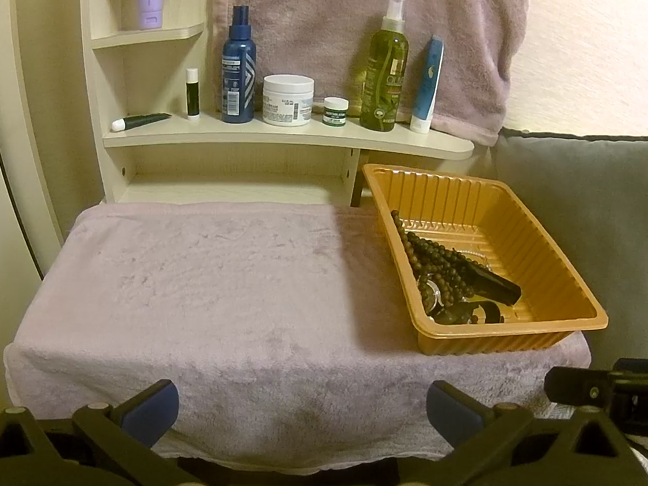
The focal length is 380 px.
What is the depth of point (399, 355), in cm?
31.7
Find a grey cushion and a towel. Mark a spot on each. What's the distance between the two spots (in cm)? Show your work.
Grey cushion: at (629, 230), depth ~ 30.6 cm
Towel: at (274, 314), depth ~ 33.9 cm
Gap across the image ~ 39.8 cm
Depth gap = 33.9 - 30.6 = 3.3 cm
Straight-line distance = sqrt(gap across the image**2 + depth gap**2) = sqrt(39.8**2 + 3.3**2) = 39.9 cm
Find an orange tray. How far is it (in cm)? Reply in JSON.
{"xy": [475, 217], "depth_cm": 47.5}
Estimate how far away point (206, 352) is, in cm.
30.3
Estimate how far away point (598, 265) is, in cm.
34.2
